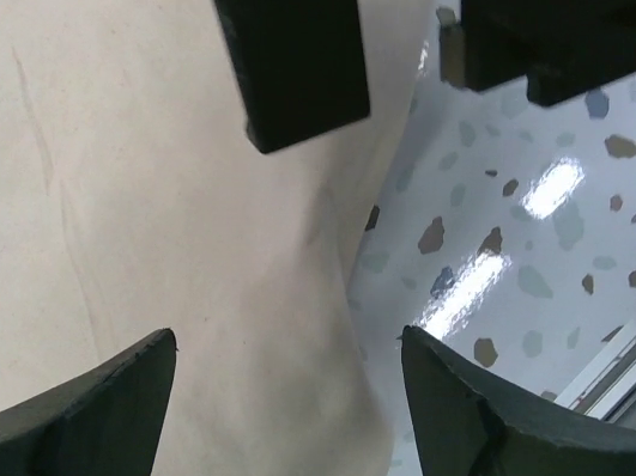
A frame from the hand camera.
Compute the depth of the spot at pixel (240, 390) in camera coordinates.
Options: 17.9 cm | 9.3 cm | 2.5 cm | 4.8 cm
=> 17.9 cm
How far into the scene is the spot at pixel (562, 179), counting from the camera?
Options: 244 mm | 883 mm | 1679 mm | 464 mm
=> 244 mm
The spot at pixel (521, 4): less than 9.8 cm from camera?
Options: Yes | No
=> Yes
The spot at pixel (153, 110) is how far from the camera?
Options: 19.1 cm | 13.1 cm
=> 19.1 cm
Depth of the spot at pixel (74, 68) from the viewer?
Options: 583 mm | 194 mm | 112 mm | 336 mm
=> 194 mm
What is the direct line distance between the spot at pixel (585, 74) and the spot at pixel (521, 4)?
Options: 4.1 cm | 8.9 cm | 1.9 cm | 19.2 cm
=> 1.9 cm
